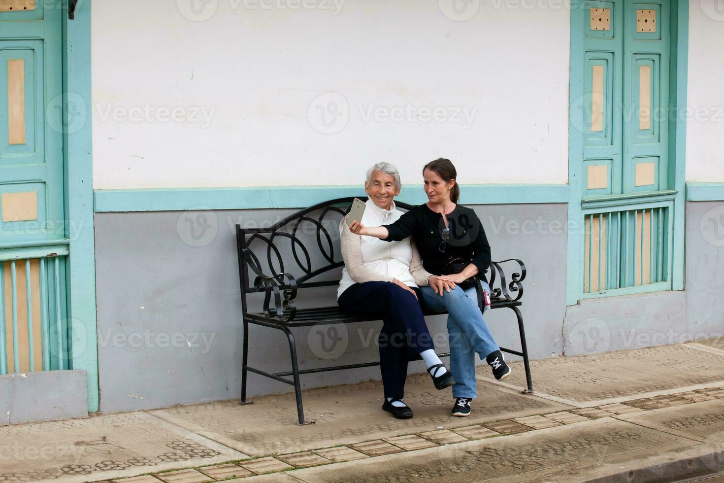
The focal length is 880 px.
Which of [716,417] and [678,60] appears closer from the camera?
[716,417]

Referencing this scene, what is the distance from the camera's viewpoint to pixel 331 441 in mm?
4871

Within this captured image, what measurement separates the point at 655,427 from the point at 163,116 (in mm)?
3477

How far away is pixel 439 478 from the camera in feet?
14.2

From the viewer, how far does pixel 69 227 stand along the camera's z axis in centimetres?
515

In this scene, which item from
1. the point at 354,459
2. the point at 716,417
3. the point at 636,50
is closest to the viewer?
the point at 354,459

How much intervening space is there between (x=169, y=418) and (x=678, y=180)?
480 centimetres

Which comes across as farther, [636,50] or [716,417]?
[636,50]

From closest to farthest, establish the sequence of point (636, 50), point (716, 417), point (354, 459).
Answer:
1. point (354, 459)
2. point (716, 417)
3. point (636, 50)

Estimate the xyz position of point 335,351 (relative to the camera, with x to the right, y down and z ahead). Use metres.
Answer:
(-0.18, 0.76, 6.11)

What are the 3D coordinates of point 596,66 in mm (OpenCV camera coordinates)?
(1915, -1428, 7234)

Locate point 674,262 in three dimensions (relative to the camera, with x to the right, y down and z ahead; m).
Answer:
(2.71, 0.18, 7.66)

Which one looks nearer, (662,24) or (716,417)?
(716,417)

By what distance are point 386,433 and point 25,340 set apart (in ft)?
7.10

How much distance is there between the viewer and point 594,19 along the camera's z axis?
7.20 m

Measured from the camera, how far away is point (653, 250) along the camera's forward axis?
769 centimetres

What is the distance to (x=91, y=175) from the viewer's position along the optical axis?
17.0 feet

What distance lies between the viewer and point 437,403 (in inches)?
225

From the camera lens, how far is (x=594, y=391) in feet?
19.9

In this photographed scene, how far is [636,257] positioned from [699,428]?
2.62m

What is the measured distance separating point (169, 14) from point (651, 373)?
4.26 meters

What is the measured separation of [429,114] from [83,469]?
134 inches

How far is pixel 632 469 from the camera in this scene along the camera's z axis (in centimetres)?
447
